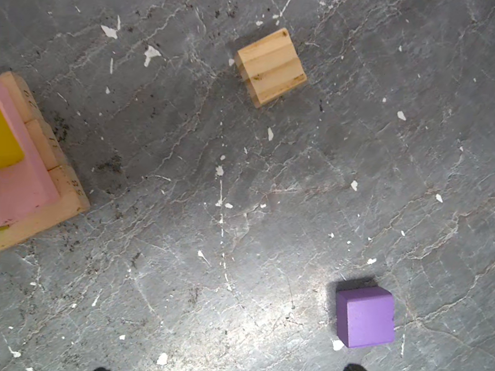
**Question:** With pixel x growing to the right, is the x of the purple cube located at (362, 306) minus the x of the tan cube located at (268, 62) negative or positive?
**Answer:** positive

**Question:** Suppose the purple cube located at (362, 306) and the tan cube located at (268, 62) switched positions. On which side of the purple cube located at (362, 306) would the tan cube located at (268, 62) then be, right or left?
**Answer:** right

